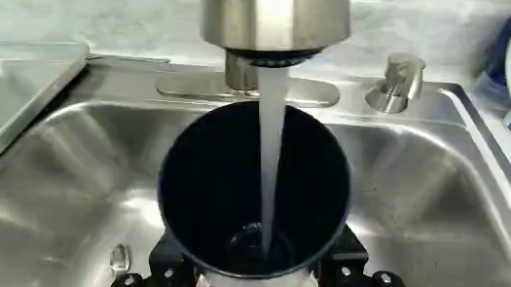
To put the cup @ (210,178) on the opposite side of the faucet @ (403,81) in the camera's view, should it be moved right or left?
right
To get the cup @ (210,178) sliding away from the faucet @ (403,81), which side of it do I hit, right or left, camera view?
right
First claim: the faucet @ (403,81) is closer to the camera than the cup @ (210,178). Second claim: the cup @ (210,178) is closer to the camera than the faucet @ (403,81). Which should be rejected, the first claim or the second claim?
the first claim
